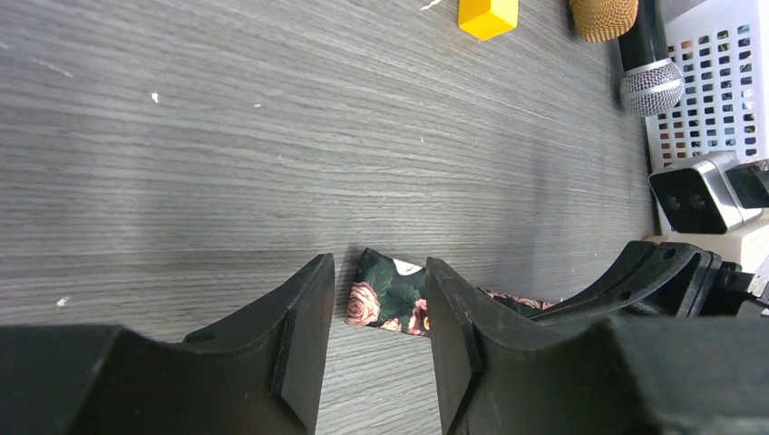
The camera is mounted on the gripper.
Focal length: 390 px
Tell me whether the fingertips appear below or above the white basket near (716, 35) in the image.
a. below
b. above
a. below
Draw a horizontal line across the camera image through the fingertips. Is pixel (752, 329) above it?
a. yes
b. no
b. no
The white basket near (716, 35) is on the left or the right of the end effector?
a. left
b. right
b. right
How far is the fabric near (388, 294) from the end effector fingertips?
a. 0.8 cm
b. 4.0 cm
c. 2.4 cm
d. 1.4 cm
b. 4.0 cm
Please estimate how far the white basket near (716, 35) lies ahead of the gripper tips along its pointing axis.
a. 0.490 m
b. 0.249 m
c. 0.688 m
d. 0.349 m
b. 0.249 m
